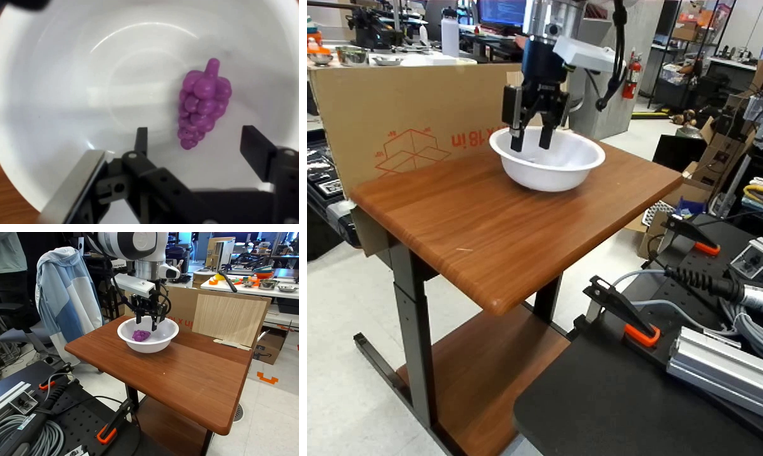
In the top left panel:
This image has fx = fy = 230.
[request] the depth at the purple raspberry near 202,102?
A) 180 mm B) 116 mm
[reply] A
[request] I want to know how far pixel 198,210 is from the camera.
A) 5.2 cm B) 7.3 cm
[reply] B
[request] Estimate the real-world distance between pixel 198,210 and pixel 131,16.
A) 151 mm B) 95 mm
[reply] A
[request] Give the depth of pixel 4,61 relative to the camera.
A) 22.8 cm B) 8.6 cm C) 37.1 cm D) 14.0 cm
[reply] D
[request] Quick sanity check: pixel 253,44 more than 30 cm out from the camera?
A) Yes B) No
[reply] B
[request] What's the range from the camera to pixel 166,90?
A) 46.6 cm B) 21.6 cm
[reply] B
